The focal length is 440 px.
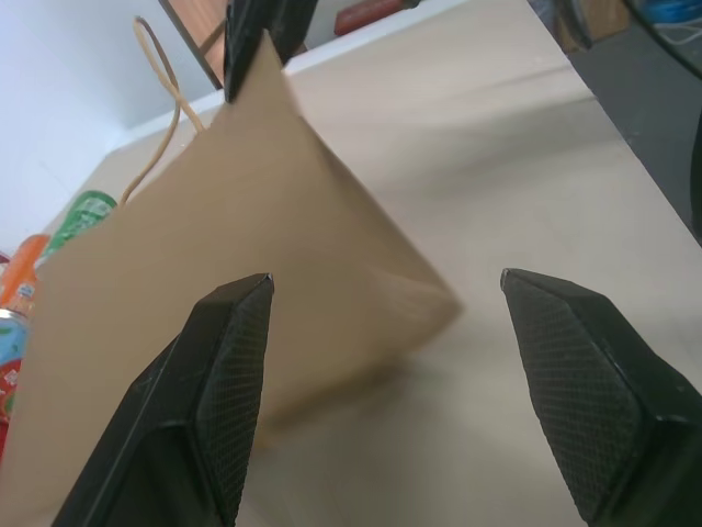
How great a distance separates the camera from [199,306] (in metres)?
0.079

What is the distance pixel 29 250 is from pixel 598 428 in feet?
1.939

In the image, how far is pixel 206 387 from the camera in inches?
2.44

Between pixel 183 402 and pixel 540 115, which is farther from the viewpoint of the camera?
pixel 540 115

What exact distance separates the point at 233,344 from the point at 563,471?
62 millimetres

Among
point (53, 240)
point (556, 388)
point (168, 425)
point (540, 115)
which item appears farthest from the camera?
point (53, 240)

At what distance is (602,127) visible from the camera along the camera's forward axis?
30.8 cm

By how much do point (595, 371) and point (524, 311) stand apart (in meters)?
0.028

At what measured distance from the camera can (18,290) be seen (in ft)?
1.462

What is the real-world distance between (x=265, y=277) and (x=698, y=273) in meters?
0.221

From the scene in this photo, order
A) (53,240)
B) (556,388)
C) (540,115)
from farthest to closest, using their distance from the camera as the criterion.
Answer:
1. (53,240)
2. (540,115)
3. (556,388)

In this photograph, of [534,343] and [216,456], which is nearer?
[216,456]

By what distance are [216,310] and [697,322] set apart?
0.712 ft

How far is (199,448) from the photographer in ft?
0.194

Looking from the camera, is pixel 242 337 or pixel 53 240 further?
pixel 53 240

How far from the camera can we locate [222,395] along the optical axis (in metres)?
0.066

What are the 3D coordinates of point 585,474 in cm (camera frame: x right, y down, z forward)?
(3.8, 3.4, 6.8)

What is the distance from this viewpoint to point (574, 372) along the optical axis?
0.234 ft

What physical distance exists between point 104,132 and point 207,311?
0.909 metres

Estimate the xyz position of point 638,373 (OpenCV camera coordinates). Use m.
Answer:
(0.041, 0.015, 0.061)

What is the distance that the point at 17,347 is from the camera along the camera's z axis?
0.311 metres

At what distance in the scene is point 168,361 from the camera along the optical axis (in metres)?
0.066

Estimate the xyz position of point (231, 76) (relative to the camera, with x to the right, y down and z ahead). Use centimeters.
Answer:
(-5.1, -8.2, 18.5)
